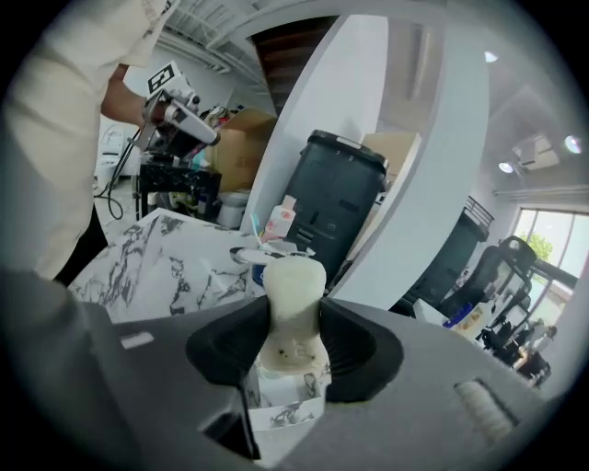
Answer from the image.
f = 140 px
Report the point-to-point distance between the soap at pixel (294, 309) and the large black bin at pixel (344, 199). (in centimeters)
=> 73.9 cm
the soap at pixel (294, 309) or the large black bin at pixel (344, 199) nearer to camera
=> The soap
Kindly provide the distance between the white column at pixel (407, 201) and the spot at pixel (360, 116). (in centimeters)
=> 203.0 cm
The spot at pixel (316, 141) or the white column at pixel (407, 201): which one is farther away from the camera?
=> The spot at pixel (316, 141)
The spot at pixel (360, 116) farther than the spot at pixel (215, 292) by in centimeters?
=> 114.7 cm
Depth of the spot at pixel (401, 223) from the viewer in centimeters?
=> 38.9 cm
Pick the farther one: the spot at pixel (214, 247) or the spot at pixel (341, 115).
=> The spot at pixel (341, 115)
